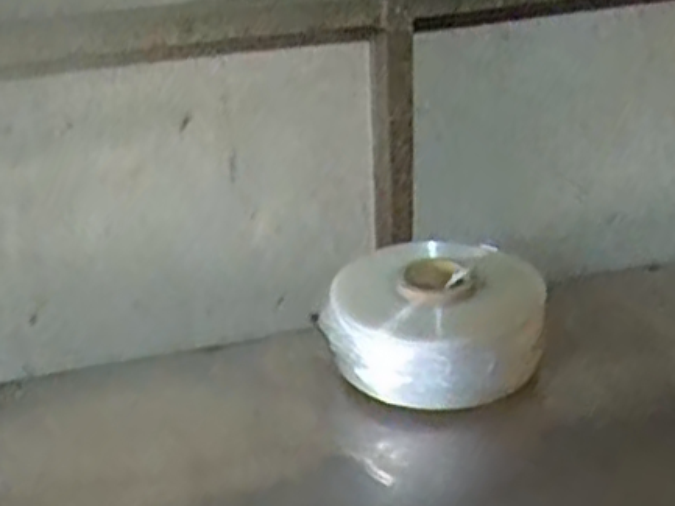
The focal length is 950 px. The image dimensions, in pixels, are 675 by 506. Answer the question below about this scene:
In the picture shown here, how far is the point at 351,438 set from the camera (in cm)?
106.3

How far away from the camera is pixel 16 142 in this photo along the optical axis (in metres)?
1.093

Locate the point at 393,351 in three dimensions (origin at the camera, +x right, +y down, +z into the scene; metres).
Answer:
(0.061, 0.106, 1.025)

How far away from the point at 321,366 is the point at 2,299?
16.22 inches

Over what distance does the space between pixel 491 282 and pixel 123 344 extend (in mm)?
494

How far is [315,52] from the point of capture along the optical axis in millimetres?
1120

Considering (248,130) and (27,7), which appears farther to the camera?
(248,130)

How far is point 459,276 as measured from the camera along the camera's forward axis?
1.089 m

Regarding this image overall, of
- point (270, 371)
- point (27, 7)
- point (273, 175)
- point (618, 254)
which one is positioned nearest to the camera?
point (27, 7)

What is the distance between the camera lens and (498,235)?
5.008 ft

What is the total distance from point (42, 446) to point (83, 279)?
21.2 centimetres

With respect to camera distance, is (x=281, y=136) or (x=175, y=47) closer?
(x=175, y=47)

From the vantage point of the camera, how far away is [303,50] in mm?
1121

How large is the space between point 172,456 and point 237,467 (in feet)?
0.292

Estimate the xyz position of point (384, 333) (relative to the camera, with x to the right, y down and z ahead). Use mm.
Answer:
(51, 88, 1034)

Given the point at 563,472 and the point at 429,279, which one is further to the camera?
the point at 429,279

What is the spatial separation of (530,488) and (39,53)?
715 millimetres

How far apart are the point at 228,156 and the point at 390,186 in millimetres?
210

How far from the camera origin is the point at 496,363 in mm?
1033

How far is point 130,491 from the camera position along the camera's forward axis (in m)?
1.171

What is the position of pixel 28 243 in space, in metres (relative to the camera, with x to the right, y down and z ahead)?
(-0.380, -0.012, 1.164)

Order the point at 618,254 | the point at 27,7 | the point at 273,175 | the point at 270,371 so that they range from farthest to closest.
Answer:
the point at 618,254 → the point at 273,175 → the point at 270,371 → the point at 27,7

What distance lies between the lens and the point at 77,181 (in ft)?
3.741
